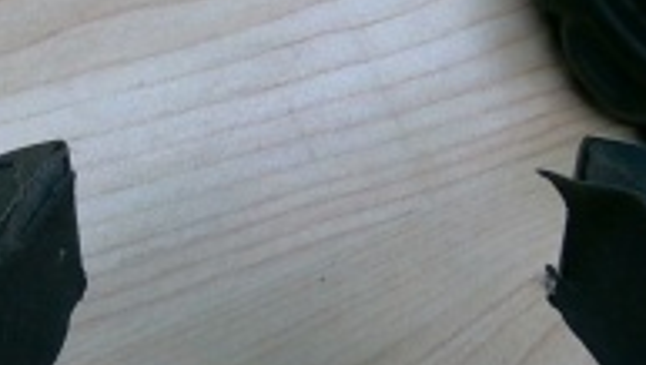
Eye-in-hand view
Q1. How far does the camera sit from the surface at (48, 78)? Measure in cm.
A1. 15.8 centimeters

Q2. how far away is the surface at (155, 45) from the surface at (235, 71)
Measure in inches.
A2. 0.8 inches

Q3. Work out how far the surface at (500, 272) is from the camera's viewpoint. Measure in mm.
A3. 153 millimeters

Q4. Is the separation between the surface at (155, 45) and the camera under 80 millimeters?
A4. no

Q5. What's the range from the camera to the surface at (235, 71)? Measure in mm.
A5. 165 millimeters

